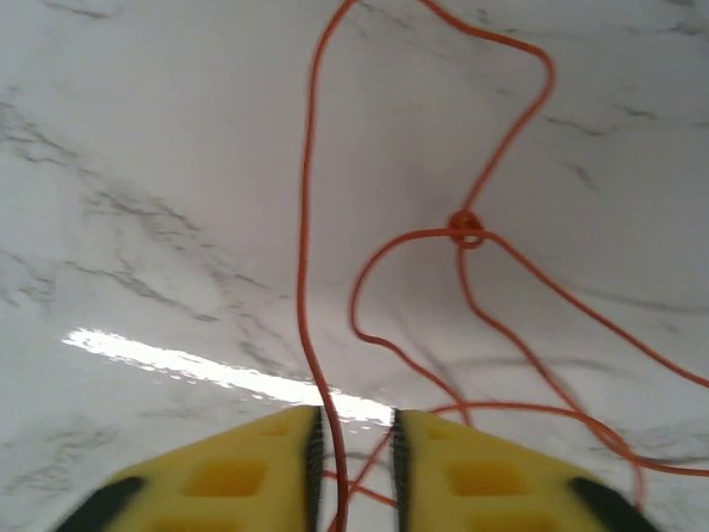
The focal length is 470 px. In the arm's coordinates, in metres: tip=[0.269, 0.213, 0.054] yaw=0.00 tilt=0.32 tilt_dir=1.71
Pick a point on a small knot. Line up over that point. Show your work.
Small knot: at (465, 223)
Going straight down, the gripper lands at: (366, 349)
Offset right in the image ≈ 0.027 m
Offset up in the image ≈ 0.037 m
Image right, in the arm's axes = (cos(yaw), sin(yaw)) = (cos(0.00), sin(0.00)) = (1.000, 0.000)
Image up, in the arm's axes = (-sin(yaw), cos(yaw)) = (0.000, 1.000)
Move = offset right × image right + offset up × image up = 0.027 × (1.000, 0.000) + 0.037 × (0.000, 1.000) = (0.027, 0.037) m
Target = tip + move = (0.269, 0.213) + (0.027, 0.037) = (0.296, 0.250) m
Distance to move = √(0.027² + 0.037²) = 0.046 m
Lined up before the move (within 0.02 m)? 0.046 ≥ 0.02, so no
